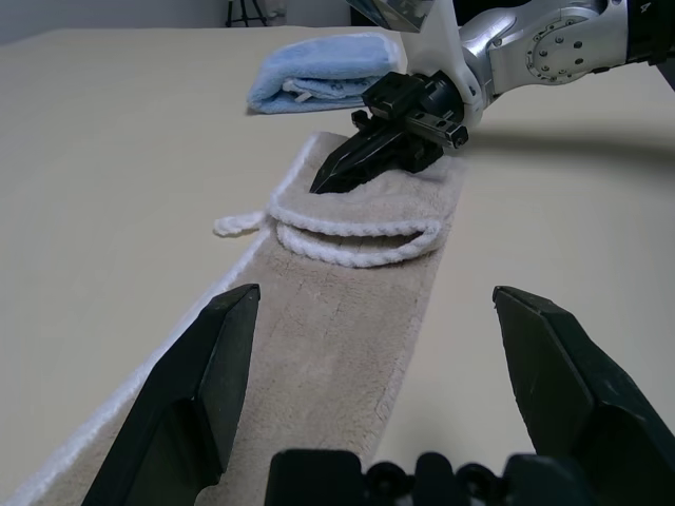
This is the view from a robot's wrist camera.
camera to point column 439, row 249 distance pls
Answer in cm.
Somewhere near 26.8 centimeters.
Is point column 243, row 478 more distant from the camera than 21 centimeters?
Nope.
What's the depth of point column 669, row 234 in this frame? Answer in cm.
I'd say 26.6 centimeters.
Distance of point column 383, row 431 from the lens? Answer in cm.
It's about 18.3 centimeters away.
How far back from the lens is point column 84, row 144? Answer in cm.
About 45.2 centimeters from the camera.
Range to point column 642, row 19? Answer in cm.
About 26.4 centimeters.
